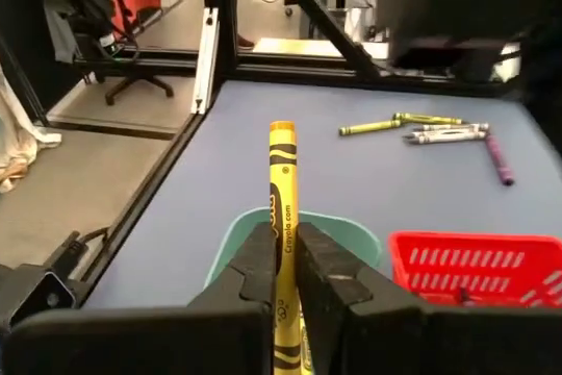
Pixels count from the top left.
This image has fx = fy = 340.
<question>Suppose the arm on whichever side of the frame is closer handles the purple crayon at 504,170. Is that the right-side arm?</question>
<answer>yes</answer>
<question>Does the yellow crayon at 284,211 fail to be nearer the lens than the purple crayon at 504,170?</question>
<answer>no</answer>
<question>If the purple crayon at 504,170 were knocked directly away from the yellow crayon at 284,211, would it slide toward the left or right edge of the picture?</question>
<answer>right</answer>
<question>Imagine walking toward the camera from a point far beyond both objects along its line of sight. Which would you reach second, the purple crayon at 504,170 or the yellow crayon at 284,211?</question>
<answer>the yellow crayon</answer>
